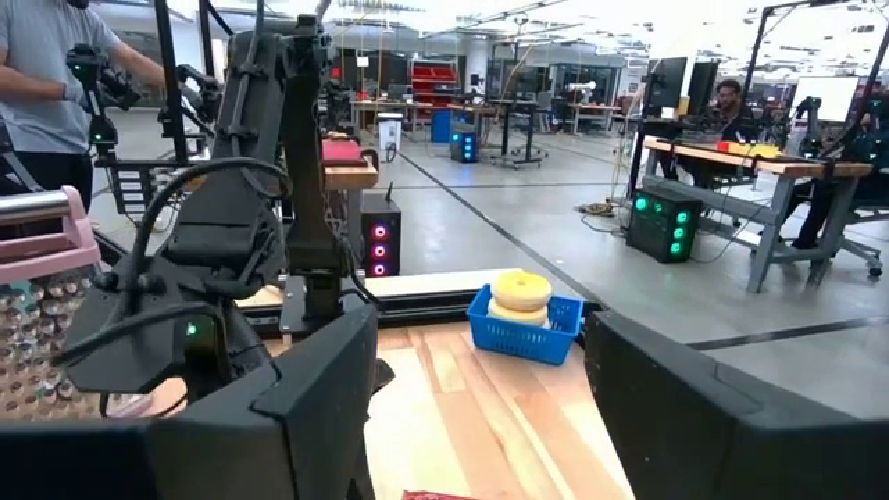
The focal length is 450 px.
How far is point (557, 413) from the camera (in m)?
0.529
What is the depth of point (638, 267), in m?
3.241
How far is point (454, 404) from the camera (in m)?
0.534
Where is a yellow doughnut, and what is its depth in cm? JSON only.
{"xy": [520, 289], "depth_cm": 62.1}
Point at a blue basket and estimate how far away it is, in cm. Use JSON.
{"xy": [542, 345], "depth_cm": 60.8}
